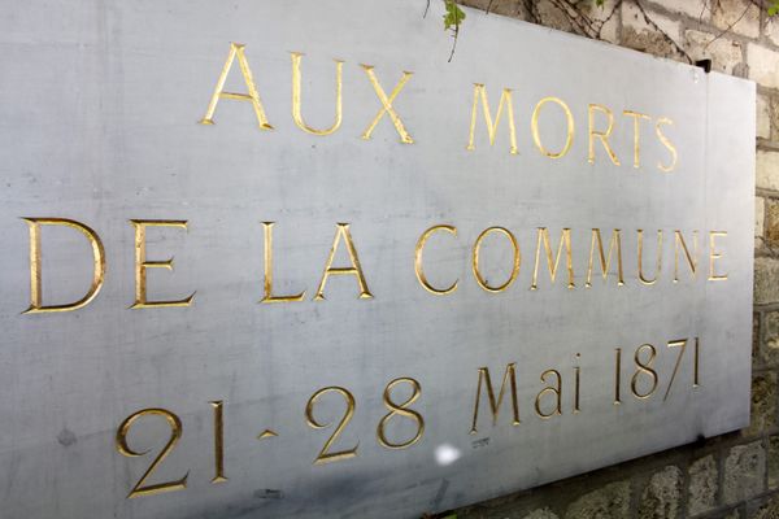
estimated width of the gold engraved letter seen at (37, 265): 0.15 metres.
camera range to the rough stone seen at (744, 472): 2.20 metres.
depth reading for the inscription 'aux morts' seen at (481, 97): 1.62 metres.
